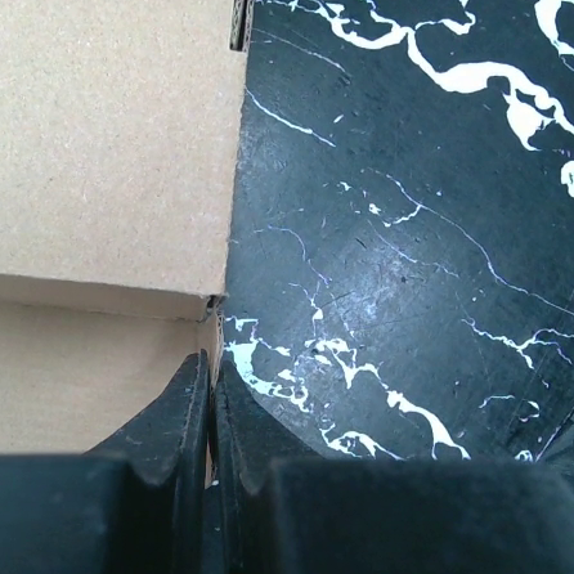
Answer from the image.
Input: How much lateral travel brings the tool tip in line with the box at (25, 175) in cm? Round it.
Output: Something like 4 centimeters to the left.
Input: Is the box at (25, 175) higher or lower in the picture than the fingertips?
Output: The box at (25, 175) is higher in the picture.
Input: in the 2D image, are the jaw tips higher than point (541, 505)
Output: Yes.
